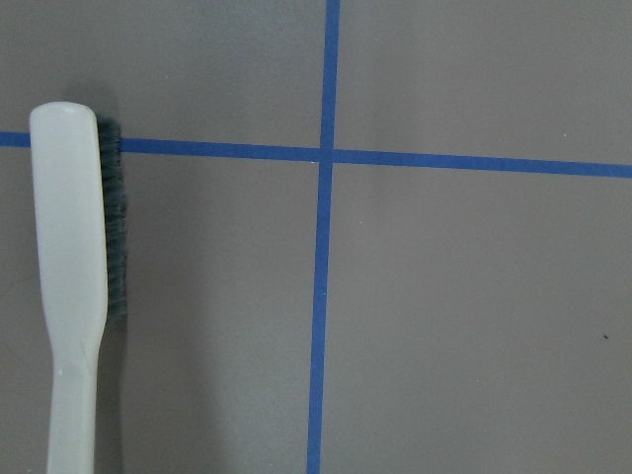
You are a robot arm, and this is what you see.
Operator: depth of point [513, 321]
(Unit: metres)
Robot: approx. 0.36 m
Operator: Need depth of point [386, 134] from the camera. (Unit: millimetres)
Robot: approx. 341 mm
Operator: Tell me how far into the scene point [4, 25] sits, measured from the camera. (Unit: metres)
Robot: approx. 0.31 m
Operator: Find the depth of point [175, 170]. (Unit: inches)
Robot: approx. 13 in
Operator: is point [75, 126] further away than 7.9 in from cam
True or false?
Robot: true
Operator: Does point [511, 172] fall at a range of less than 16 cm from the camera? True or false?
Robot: false
